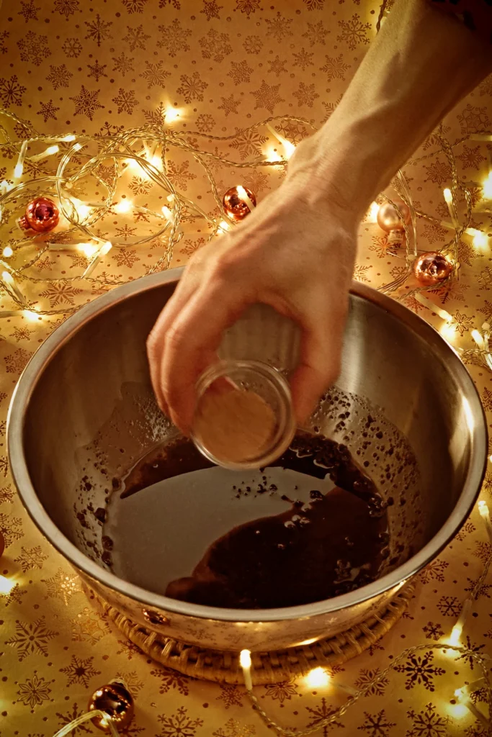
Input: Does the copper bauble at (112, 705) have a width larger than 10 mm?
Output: yes
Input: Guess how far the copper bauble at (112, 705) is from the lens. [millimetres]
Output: 561 mm
